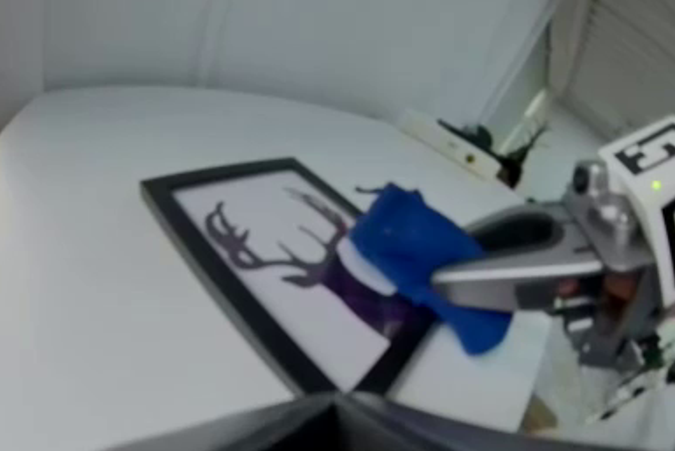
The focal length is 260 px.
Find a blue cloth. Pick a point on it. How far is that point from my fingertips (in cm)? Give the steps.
Where the fingertips would meet: at (346, 386), depth ≈ 11.0 cm
Blue cloth: at (404, 237), depth ≈ 15.7 cm
Ahead = object depth - fingertip depth = 15.7 - 11.0 = 4.7 cm
Right of the fingertips ≈ 3.8 cm
Down from the fingertips ≈ -7.0 cm
Distance = √(ahead² + right² + down²) = √(4.7² + 3.8² + (-7.0)²) = 9.2 cm
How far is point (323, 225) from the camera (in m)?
0.206
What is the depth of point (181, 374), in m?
0.105
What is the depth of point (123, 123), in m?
0.226
